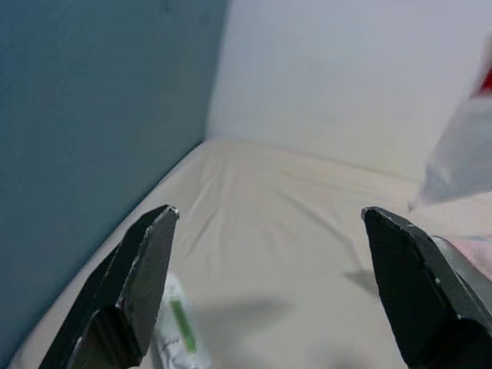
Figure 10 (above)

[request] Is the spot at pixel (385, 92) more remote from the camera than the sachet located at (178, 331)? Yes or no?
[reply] Yes.
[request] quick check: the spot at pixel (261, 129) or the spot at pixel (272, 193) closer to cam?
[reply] The spot at pixel (272, 193).
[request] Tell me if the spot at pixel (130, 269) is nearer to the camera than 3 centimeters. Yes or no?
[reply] No.
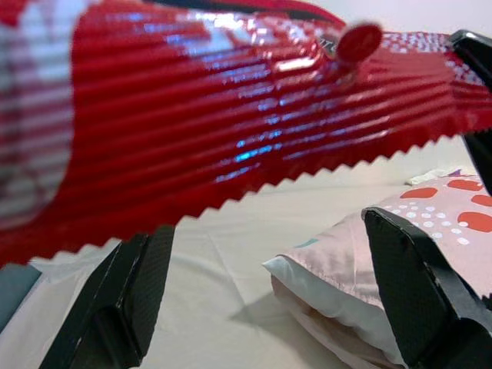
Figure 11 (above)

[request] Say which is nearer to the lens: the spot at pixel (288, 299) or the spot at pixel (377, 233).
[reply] The spot at pixel (377, 233).
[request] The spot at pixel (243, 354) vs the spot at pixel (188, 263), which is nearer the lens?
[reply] The spot at pixel (243, 354).
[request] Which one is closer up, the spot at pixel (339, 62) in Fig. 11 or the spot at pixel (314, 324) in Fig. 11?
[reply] The spot at pixel (339, 62) in Fig. 11.
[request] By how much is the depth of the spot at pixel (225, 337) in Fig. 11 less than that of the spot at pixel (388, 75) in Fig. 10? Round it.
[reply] 29 centimeters.
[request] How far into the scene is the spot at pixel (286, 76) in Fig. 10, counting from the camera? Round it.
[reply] 84 centimeters.
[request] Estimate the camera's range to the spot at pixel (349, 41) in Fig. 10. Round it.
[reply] 80 centimeters.
